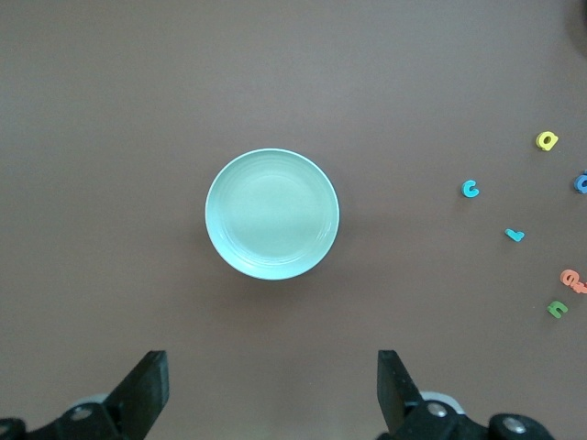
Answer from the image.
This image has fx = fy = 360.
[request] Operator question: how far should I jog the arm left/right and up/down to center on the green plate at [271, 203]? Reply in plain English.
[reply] Lining up the fingers on the green plate means moving them 2.7 cm to the left and 5.9 cm up.
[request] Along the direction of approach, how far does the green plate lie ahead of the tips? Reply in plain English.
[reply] The approach depth from the fingertips to the green plate is about 38.2 cm.
